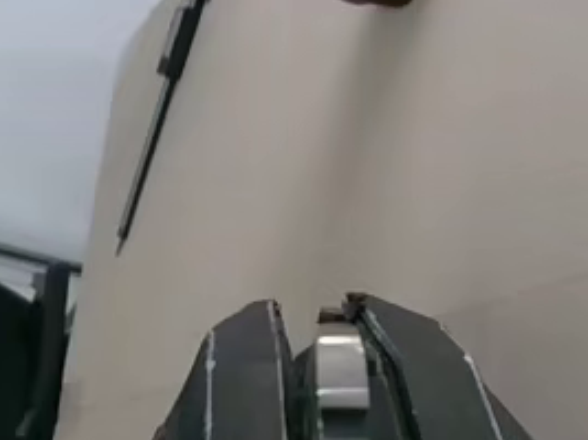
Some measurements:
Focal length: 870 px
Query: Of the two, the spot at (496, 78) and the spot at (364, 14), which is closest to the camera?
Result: the spot at (496, 78)
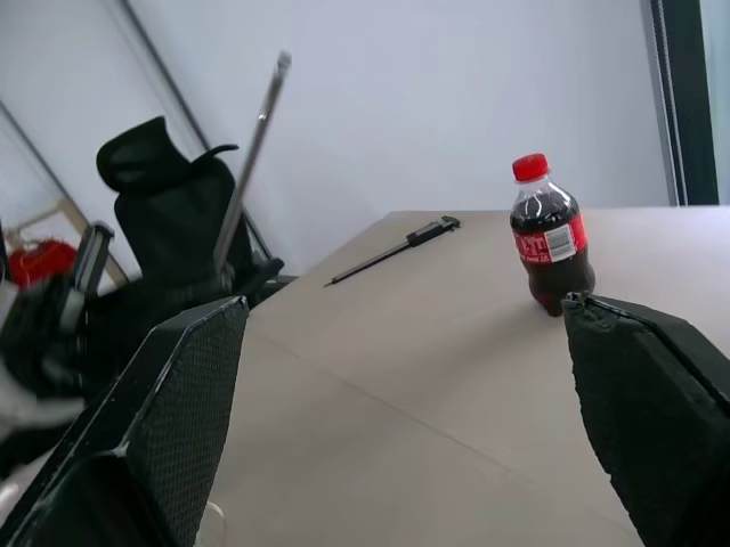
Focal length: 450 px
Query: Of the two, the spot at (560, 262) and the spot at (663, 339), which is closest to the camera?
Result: the spot at (663, 339)
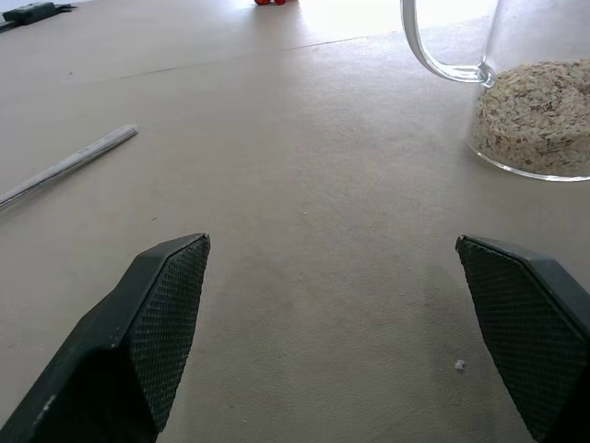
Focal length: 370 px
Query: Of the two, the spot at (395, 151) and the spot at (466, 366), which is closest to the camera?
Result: the spot at (466, 366)
